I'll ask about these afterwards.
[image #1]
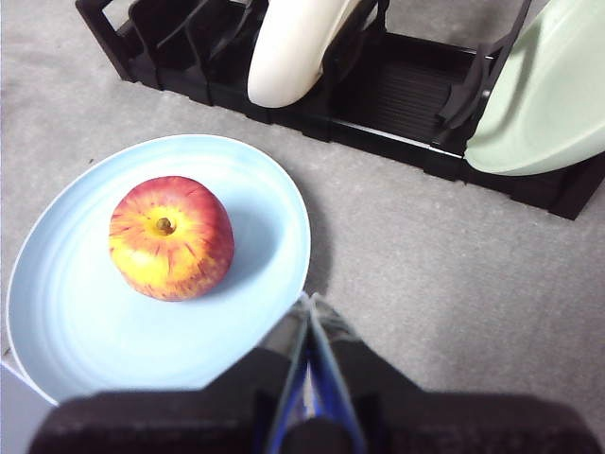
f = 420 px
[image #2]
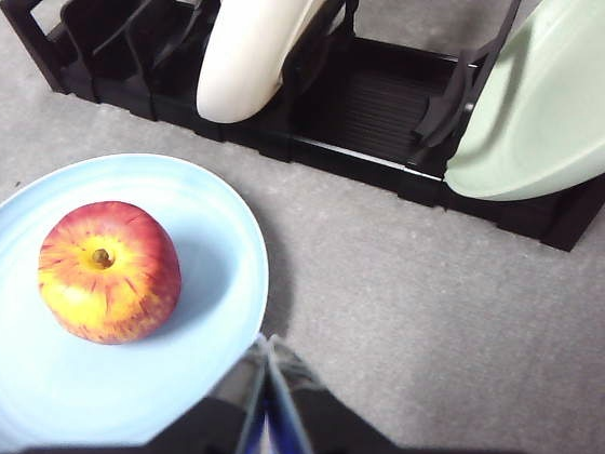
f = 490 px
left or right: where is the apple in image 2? Left.
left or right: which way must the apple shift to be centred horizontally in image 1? Right.
